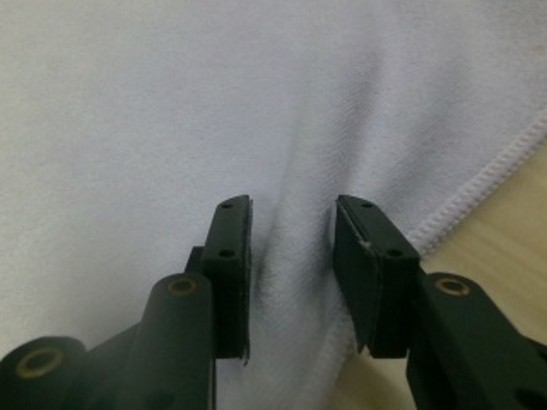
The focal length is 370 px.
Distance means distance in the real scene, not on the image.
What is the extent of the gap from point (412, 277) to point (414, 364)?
1.7cm

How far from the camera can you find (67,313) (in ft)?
0.38

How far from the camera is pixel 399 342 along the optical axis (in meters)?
0.08

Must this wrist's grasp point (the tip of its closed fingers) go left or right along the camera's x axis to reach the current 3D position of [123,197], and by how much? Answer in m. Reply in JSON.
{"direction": "left", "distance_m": 0.063}

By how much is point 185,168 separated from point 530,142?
0.381ft

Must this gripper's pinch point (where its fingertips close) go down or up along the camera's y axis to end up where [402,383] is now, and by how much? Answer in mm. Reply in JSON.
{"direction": "down", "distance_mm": 46}

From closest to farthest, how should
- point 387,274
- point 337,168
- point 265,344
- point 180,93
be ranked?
point 387,274
point 265,344
point 337,168
point 180,93

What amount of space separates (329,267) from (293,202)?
0.077 ft

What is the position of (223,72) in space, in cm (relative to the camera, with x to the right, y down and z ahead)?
(-2.2, -5.9, 16.3)

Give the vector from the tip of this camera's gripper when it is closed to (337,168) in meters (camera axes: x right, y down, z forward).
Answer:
(0.016, -0.018, 0.009)

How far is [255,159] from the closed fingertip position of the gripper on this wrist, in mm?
38

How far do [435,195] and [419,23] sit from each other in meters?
0.09

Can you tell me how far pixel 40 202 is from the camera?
0.480 feet

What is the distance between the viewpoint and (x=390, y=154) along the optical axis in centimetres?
12.0

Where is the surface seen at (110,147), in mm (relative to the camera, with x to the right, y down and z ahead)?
(-71, -25, 158)

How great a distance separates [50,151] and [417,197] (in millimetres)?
151

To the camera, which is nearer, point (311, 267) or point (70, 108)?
point (311, 267)

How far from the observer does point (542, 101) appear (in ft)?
0.41

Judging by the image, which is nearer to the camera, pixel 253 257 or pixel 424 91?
pixel 253 257

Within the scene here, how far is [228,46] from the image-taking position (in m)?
0.17

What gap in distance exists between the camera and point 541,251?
115mm

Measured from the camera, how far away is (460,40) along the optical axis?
0.480 feet

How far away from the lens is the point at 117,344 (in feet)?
0.21

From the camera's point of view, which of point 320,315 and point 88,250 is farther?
point 88,250

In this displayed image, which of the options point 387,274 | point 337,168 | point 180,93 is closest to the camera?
point 387,274

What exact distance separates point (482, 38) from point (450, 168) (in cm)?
6.6

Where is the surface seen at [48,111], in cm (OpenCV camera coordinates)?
(-10.4, -4.3, 16.7)
